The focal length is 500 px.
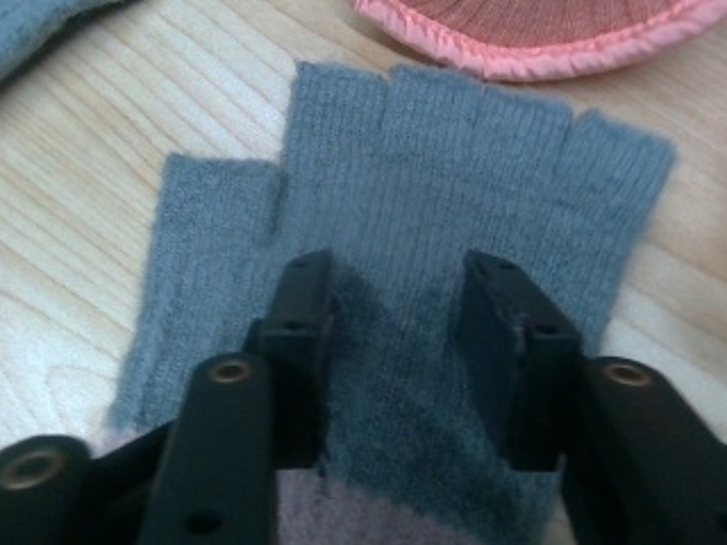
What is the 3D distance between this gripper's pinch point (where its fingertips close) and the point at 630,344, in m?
0.056

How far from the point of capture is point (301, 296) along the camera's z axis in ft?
0.260

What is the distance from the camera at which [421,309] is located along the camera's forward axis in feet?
0.314

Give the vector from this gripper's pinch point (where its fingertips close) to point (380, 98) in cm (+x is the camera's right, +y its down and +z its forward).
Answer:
(-0.2, -4.7, 0.2)

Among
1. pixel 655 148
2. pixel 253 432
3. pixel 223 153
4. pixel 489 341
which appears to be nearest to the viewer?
pixel 253 432

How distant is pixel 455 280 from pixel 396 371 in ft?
0.069

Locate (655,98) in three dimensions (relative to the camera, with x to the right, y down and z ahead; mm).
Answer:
(81, -48, 139)

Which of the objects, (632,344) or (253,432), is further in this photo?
(632,344)

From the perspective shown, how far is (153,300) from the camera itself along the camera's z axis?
10.7cm

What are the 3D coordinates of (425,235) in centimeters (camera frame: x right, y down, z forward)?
(1.2, -0.8, 9.9)

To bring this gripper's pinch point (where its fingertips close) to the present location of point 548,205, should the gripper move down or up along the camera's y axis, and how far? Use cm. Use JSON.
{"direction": "up", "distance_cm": 2.0}

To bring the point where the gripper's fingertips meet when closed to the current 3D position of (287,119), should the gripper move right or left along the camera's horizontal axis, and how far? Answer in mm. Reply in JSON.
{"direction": "left", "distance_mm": 25}

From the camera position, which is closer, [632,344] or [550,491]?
[550,491]

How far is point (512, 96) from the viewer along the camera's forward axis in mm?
113

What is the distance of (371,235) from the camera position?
10.0 centimetres

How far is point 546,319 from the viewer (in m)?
0.073

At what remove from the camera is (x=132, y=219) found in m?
0.124

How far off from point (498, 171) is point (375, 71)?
5.7 cm

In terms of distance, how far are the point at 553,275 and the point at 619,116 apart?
6.6 cm

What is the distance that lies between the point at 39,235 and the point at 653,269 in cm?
15.3

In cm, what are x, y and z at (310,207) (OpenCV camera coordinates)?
(-1.1, -1.4, 10.3)

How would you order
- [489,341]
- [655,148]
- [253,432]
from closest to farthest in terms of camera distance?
1. [253,432]
2. [489,341]
3. [655,148]

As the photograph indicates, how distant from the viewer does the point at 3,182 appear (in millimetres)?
126

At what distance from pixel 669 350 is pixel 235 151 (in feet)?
0.386

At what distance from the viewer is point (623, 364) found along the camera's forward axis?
2.79 inches

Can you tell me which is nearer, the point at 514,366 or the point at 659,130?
the point at 514,366
